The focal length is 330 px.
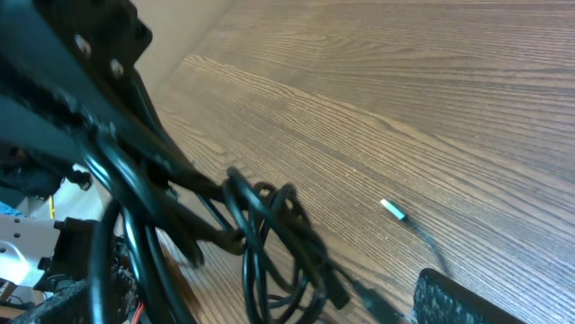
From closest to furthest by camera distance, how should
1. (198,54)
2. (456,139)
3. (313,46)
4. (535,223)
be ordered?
(535,223) → (456,139) → (313,46) → (198,54)

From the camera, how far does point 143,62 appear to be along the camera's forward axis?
2.889ft

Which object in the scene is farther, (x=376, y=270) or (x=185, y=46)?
(x=185, y=46)

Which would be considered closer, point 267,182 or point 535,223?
point 535,223

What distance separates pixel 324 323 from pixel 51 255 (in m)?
0.303

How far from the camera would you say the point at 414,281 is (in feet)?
1.017

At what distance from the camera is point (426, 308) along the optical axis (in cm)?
8.9

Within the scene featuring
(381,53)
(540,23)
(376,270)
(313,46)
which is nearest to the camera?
(376,270)

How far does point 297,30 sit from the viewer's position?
67.4cm

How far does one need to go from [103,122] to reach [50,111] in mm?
20

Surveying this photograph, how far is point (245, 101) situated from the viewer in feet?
2.072

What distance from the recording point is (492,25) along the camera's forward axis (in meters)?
0.425

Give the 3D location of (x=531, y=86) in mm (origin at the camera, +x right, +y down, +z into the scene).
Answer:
(261, -81, 355)

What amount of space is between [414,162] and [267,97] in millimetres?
311

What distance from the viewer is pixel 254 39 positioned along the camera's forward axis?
75.2 centimetres

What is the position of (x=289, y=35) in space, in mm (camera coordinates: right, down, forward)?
(4, -265, 681)

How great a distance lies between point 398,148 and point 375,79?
0.441ft

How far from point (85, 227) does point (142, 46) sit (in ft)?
1.029

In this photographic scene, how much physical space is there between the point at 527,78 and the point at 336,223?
264 mm

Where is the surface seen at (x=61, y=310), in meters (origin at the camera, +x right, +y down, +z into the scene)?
(-0.047, 0.031, 0.065)

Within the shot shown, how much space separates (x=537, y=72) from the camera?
36.1cm

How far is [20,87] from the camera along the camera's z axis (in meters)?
0.105

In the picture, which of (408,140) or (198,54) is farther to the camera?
(198,54)
